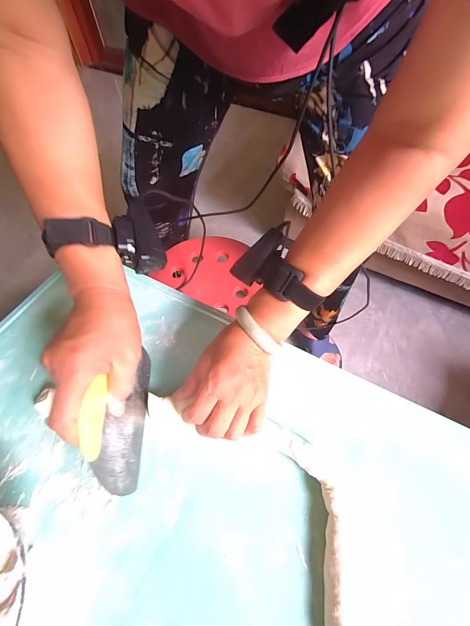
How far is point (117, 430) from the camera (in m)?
0.28
